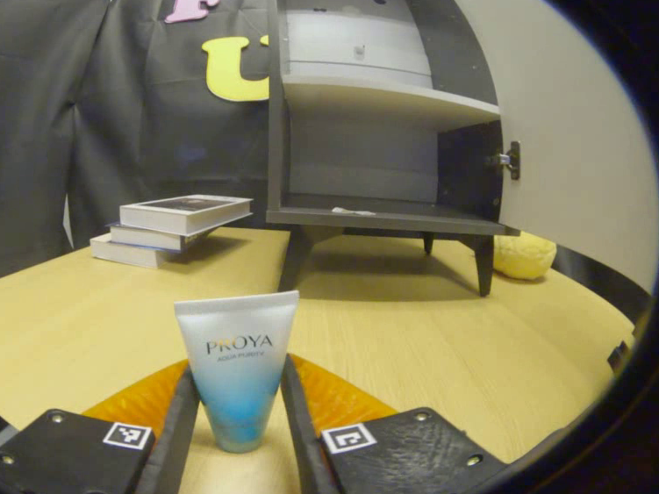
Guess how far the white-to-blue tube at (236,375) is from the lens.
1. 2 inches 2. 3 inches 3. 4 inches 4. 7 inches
3
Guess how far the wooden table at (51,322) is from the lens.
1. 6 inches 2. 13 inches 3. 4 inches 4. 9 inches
4
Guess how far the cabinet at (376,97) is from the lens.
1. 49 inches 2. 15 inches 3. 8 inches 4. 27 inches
2
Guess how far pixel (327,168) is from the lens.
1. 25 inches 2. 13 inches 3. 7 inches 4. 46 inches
1
